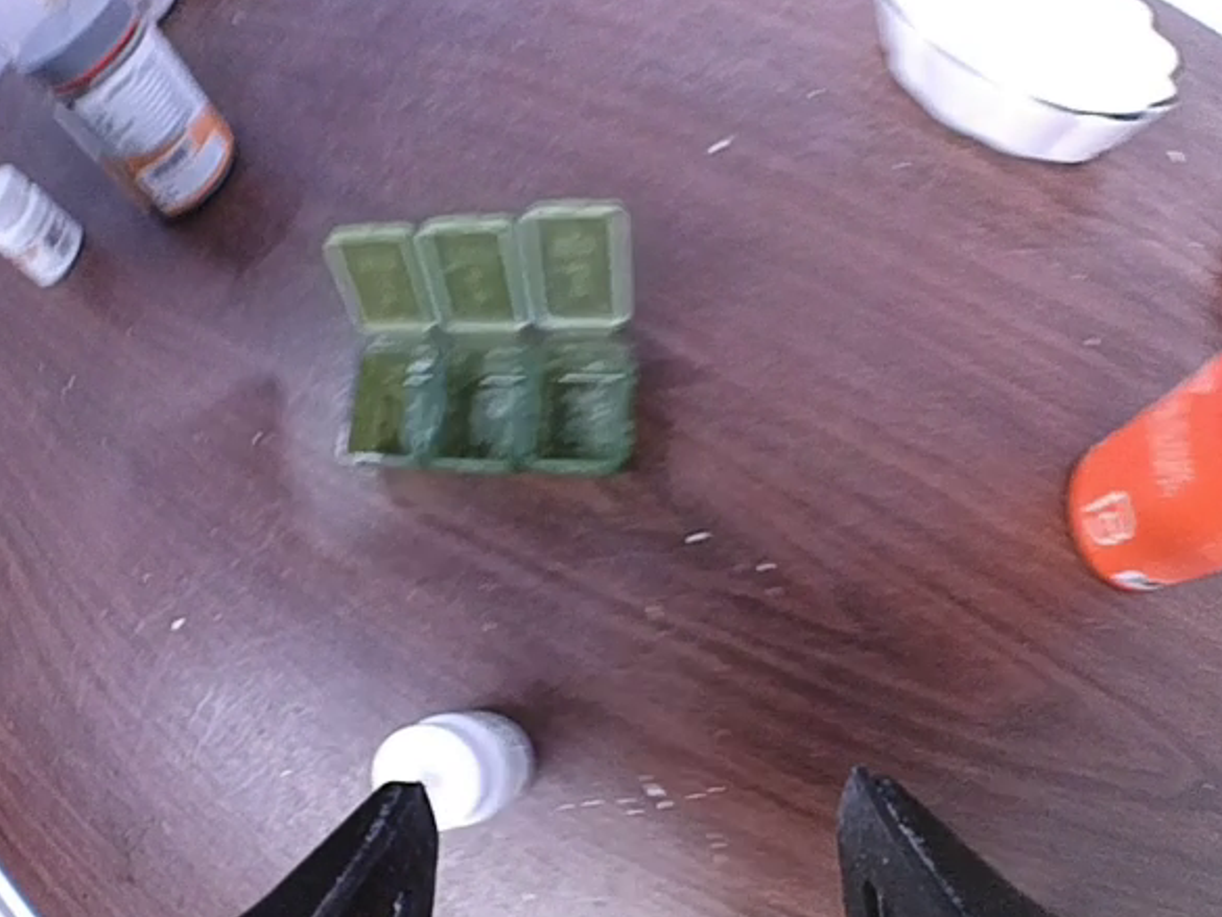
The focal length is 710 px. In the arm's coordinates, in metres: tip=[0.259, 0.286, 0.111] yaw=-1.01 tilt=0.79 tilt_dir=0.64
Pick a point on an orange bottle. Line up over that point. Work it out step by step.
Orange bottle: at (1179, 498)
Where the gripper would land: (665, 763)
Gap right in the image ≈ 0.136 m
Gap up in the image ≈ 0.054 m
Image right, in the arm's axes = (cos(yaw), sin(yaw)) = (cos(-1.01), sin(-1.01)) = (0.532, -0.847)
Image up, in the arm's axes = (-sin(yaw), cos(yaw)) = (0.847, 0.532)
Move = gap right · image right + gap up · image up = 0.136 · (0.532, -0.847) + 0.054 · (0.847, 0.532) = (0.118, -0.086) m
Target = tip + move = (0.259, 0.286) + (0.118, -0.086) = (0.377, 0.200) m
Length of the move = √(0.118² + (-0.086)²) = 0.146 m
Lined up to begin with (within 0.02 m)? 0.146 ≥ 0.02, so no
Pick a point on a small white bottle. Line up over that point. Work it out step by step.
Small white bottle: at (55, 234)
Where the gripper would land: (665, 763)
Gap right in the image ≈ -0.284 m
Gap up in the image ≈ 0.208 m
Image right, in the arm's axes = (cos(yaw), sin(yaw)) = (cos(-1.01), sin(-1.01)) = (0.532, -0.847)
Image up, in the arm's axes = (-sin(yaw), cos(yaw)) = (0.847, 0.532)
Move = gap right · image right + gap up · image up = -0.284 · (0.532, -0.847) + 0.208 · (0.847, 0.532) = (0.025, 0.351) m
Target = tip + move = (0.259, 0.286) + (0.025, 0.351) = (0.284, 0.637) m
Length of the move = √(0.025² + 0.351²) = 0.352 m
Lined up to begin with (within 0.02 m)? 0.352 ≥ 0.02, so no
